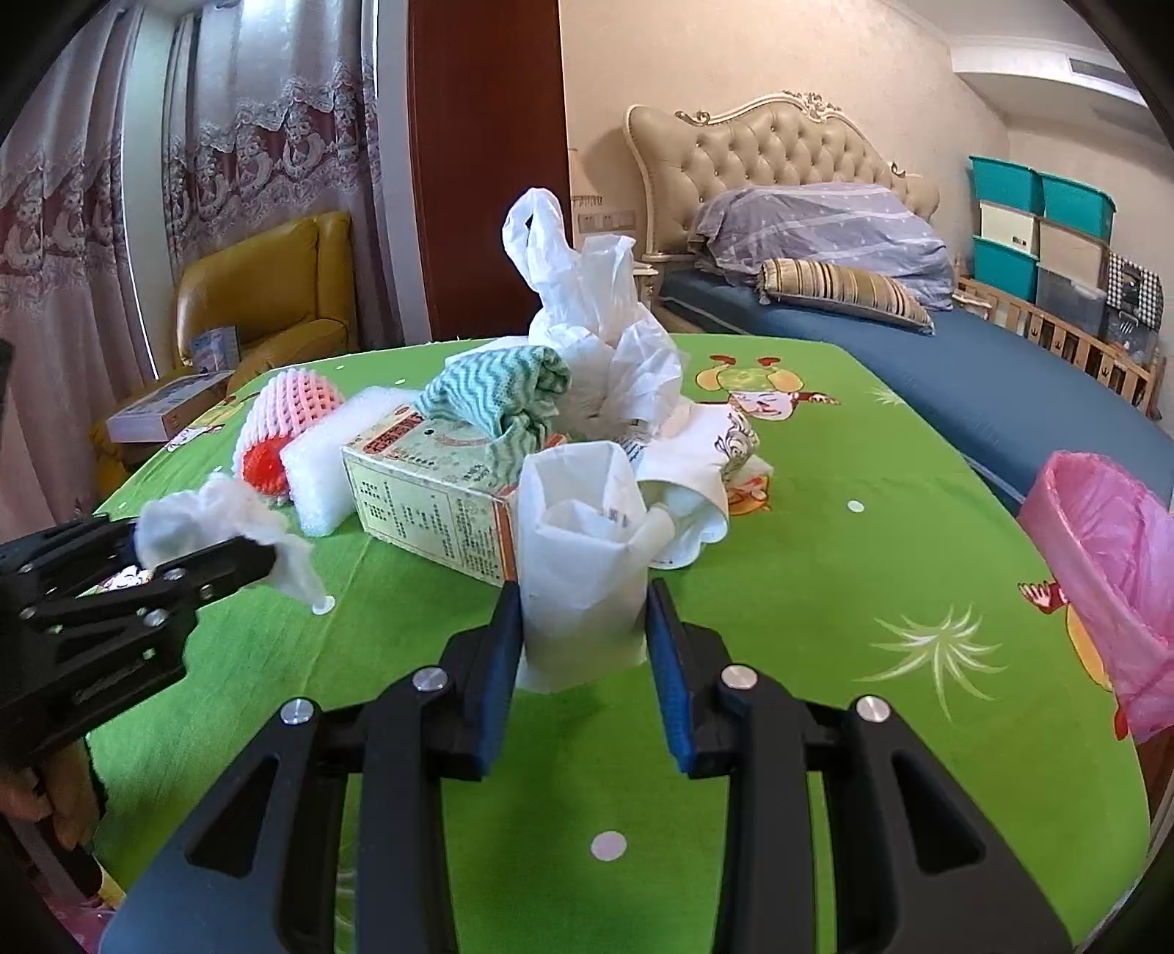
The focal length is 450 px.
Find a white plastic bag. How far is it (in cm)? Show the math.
Pixel: (625, 365)
Edges: (529, 334), (636, 296)
Size in the image = √((636 − 529)² + (334 − 296)²) = 114 px
True size ≈ 5.2 cm
Depth = focal length × true size ÷ size in the image = 450 × 5.2 ÷ 114 = 20.5 cm
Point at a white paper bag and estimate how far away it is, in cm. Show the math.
Pixel: (588, 538)
Edges: (517, 568), (648, 565)
Size in the image = √((648 − 517)² + (568 − 565)²) = 131 px
True size ≈ 2.9 cm
Depth = focal length × true size ÷ size in the image = 450 × 2.9 ÷ 131 = 10.0 cm
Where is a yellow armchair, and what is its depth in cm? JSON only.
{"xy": [283, 286], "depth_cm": 123.2}
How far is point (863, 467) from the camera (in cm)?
25.3
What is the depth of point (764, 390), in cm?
35.6
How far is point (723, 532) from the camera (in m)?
0.18
